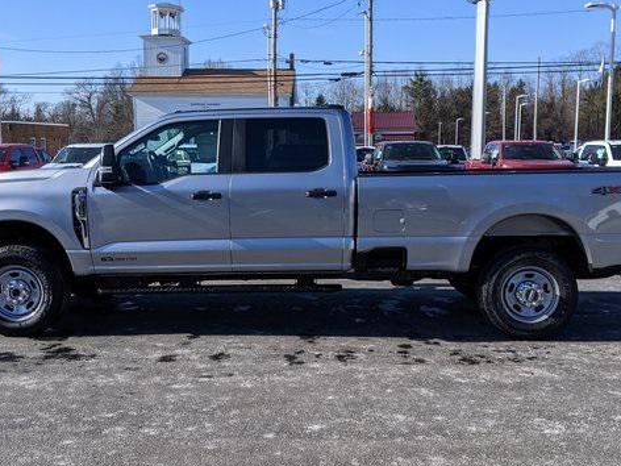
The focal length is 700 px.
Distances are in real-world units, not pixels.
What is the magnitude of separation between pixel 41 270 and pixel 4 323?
0.63 meters

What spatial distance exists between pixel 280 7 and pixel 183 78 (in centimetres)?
1884

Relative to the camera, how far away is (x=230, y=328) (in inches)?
271

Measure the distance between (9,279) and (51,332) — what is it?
683 millimetres

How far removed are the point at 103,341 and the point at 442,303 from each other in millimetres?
3769

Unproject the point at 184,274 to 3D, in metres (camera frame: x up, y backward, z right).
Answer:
(-0.38, -6.35, -1.15)

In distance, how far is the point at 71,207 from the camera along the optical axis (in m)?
6.25

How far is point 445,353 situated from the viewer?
6066mm

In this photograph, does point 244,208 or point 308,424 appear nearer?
point 308,424

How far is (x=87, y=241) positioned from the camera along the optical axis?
6.28 metres

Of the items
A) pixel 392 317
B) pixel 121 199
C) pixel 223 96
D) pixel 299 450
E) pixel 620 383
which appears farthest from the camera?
pixel 223 96

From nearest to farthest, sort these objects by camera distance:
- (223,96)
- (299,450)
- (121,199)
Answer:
(299,450)
(121,199)
(223,96)

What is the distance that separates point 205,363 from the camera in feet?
18.8

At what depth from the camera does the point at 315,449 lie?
4.12m

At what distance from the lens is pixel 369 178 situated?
6.24 m

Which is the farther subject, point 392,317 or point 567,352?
point 392,317

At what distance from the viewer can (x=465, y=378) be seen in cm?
540

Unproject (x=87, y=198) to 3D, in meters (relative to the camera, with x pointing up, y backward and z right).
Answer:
(0.31, -6.22, -2.00)

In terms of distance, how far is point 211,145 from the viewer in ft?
20.8

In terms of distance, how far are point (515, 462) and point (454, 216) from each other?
2.71 meters

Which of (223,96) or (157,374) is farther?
(223,96)

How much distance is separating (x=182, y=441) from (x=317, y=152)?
3.04 metres

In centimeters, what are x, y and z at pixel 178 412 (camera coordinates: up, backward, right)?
(-120, -468, -88)
